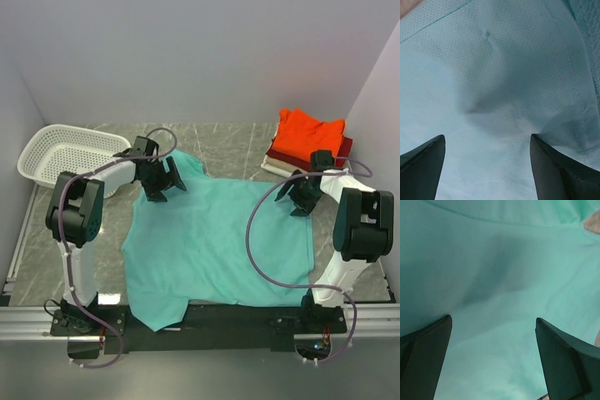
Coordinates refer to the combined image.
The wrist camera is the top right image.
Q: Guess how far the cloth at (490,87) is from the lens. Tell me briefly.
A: Roughly 5.2 in from the viewpoint.
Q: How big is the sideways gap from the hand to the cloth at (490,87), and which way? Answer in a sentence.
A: That's 0.1 in right.
